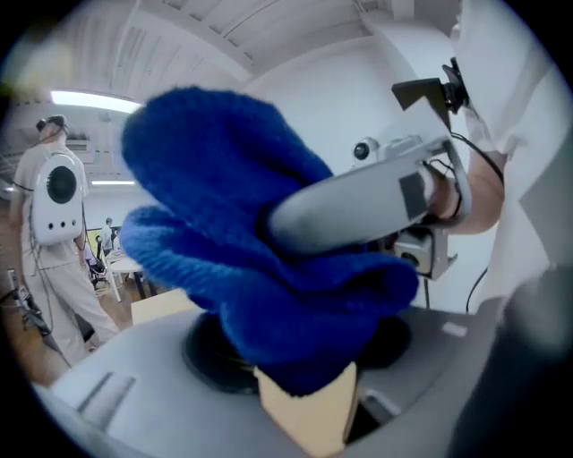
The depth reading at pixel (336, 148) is 0.702 m.
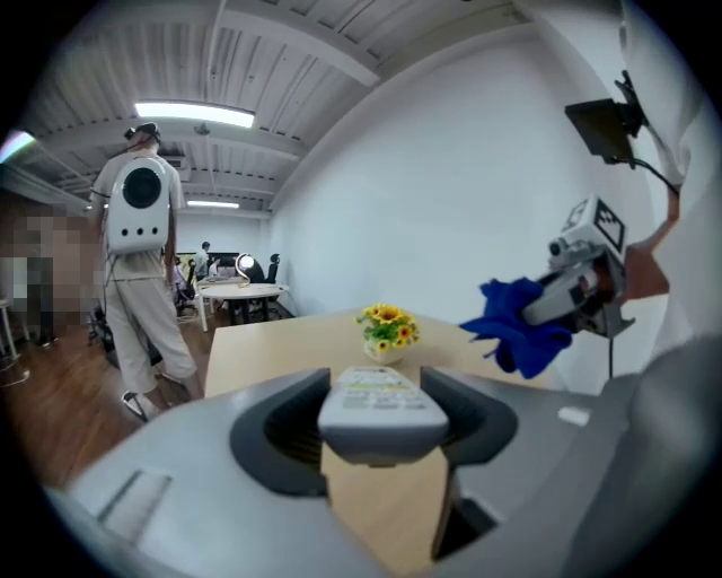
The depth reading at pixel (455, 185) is 0.730 m.
